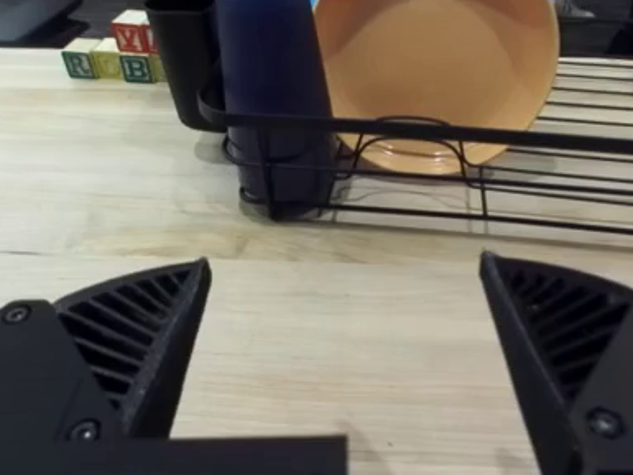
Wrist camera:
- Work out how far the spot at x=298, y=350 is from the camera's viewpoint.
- The spot at x=298, y=350 sits about 14 inches away.
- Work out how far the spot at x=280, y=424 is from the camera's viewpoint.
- The spot at x=280, y=424 sits about 12 inches away.
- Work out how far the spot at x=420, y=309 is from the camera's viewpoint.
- The spot at x=420, y=309 sits about 15 inches away.
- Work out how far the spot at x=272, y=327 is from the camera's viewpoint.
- The spot at x=272, y=327 sits about 14 inches away.
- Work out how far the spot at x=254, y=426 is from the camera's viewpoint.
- The spot at x=254, y=426 sits about 12 inches away.
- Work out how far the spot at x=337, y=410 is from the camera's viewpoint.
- The spot at x=337, y=410 sits about 13 inches away.
